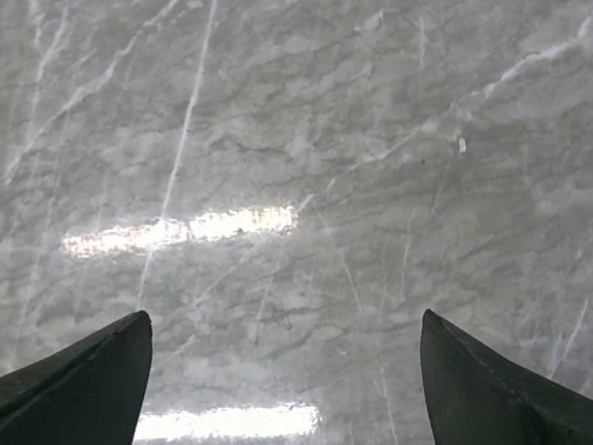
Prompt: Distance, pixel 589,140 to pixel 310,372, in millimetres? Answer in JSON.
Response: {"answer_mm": 187}

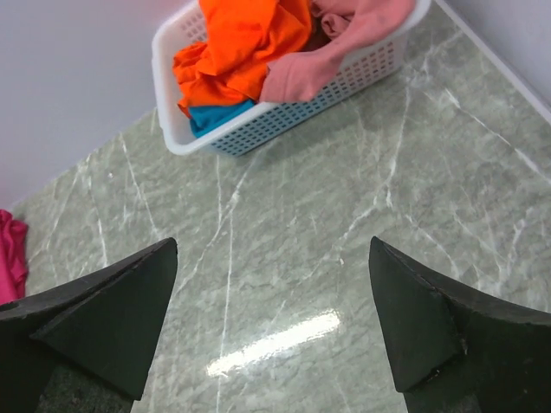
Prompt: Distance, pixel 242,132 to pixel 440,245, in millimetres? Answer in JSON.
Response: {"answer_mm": 269}

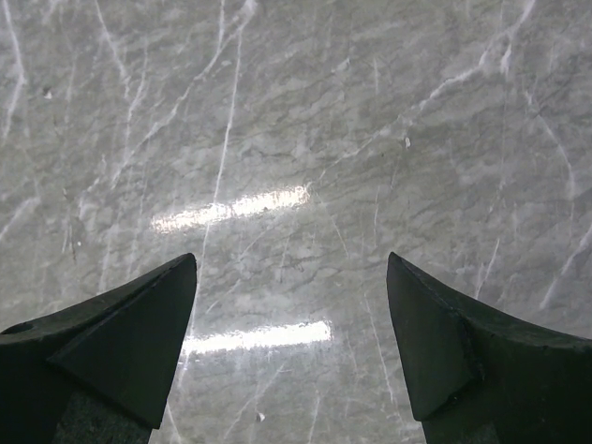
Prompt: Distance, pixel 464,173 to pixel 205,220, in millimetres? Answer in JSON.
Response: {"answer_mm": 220}

